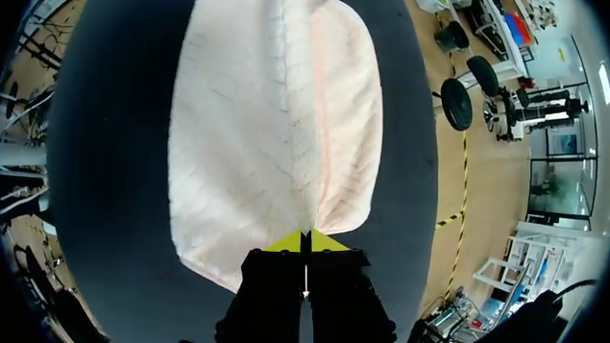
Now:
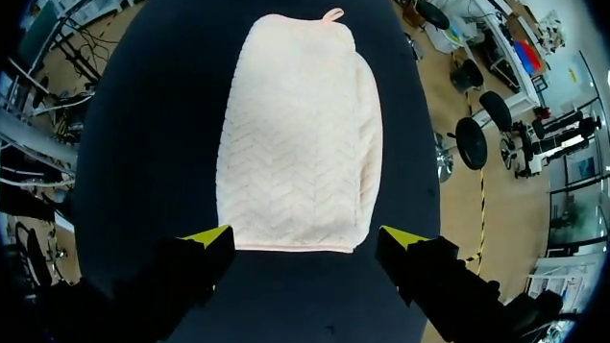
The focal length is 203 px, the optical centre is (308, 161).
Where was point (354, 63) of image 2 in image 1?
[349, 21]
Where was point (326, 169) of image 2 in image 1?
[323, 144]
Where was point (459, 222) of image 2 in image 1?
[443, 180]
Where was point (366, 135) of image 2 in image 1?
[364, 101]
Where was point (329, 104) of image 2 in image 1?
[322, 67]
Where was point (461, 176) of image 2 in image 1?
[444, 134]
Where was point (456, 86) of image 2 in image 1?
[440, 46]
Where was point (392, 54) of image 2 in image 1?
[387, 12]
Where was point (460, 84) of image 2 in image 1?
[444, 43]
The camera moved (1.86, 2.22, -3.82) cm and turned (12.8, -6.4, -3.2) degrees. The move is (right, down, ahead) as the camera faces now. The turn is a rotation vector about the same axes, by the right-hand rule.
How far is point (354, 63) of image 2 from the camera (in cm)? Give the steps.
In image 1: (349, 21)
Lens distortion: too large to triangulate
Depth: about 30.6 cm
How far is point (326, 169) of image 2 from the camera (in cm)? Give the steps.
In image 1: (323, 144)
Lens distortion: small
With the camera's turn undone = (323, 144) rotated by (-12.8, 6.4, 3.2) degrees = (346, 191)
Shift in y = 191 - 169 = 22 px
Pixels from centre = 191 - 161 = 30 px
Depth = (focal length * move down - pixels from centre * move ahead) / shift = (203 * 2.22 - 30 * (-3.82)) / 22 = (450.66 - (-114.6)) / 22 = 565.26 / 22 = 25.7 cm
